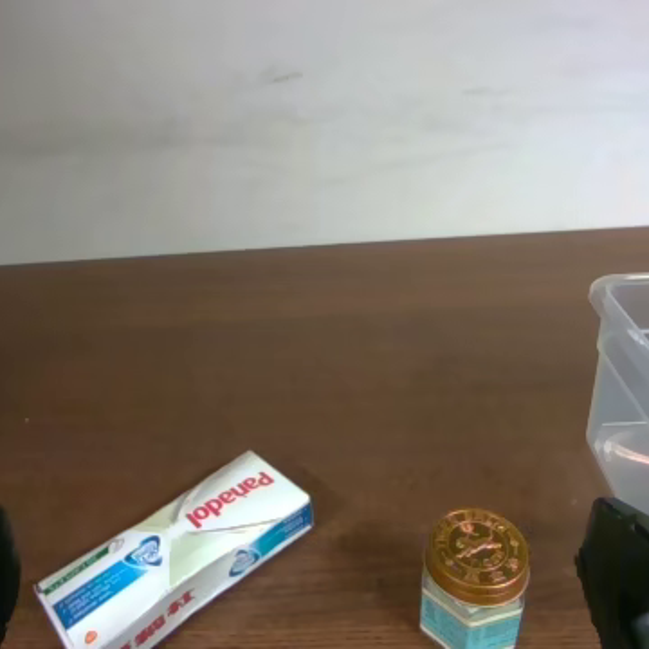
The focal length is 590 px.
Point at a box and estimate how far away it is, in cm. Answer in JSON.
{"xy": [119, 597], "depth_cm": 24.3}
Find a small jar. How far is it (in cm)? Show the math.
Pixel: (476, 570)
Opposite edges: (422, 576), (527, 581)
Apparent span = √((527 - 422)² + (581 - 576)²) = 105 px
Real span ≈ 3.9 cm
Depth = focal length × real span / apparent span = 590 × 3.9 / 105 = 21.9 cm
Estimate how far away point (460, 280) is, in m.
0.535
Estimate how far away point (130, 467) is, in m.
0.357
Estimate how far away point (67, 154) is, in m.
0.586
